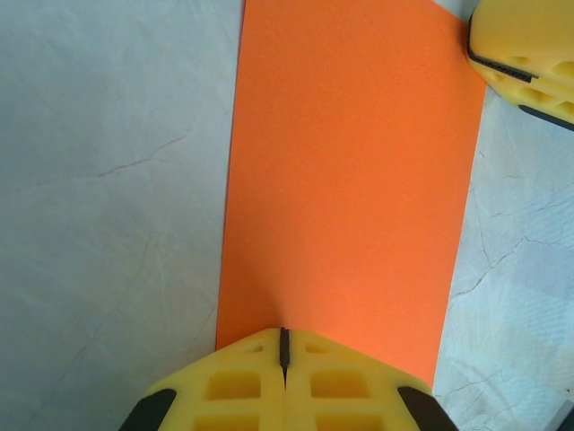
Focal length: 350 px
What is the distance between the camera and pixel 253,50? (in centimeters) 7.1 cm
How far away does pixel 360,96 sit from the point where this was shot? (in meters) 0.091 m
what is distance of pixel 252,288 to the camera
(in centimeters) 8.5 cm
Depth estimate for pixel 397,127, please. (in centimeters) 10.3 cm
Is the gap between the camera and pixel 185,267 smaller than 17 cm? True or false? True
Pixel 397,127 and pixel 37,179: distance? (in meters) 0.089 m
